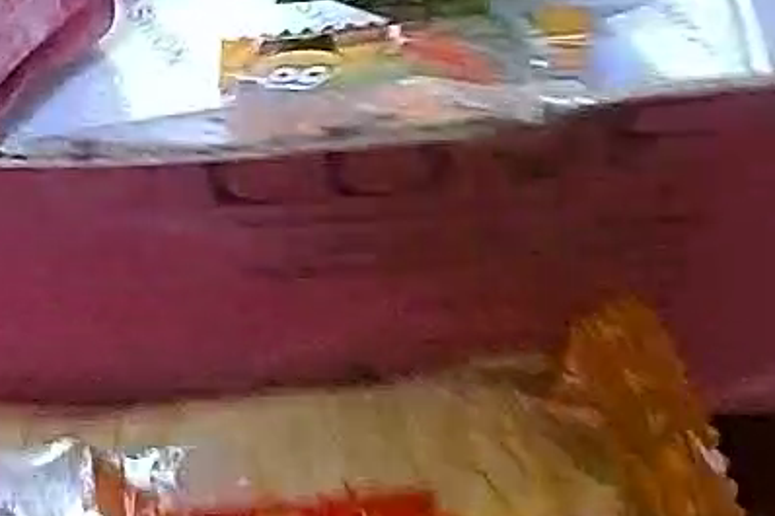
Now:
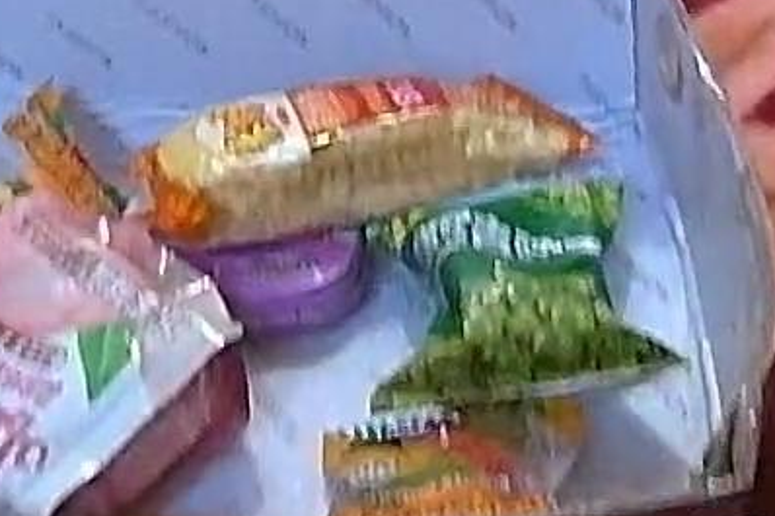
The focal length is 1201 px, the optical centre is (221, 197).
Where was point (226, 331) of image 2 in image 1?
out of view
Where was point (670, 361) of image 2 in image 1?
out of view
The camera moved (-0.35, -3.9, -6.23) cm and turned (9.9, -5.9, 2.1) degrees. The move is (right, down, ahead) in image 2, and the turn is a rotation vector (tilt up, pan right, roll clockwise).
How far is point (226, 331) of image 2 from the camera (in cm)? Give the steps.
Same point in image 1: out of view, so can't triangulate
Depth by eye ≈ 22.2 cm
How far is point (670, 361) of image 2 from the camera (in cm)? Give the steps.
Same point in image 1: out of view, so can't triangulate
Depth by eye ≈ 20.6 cm
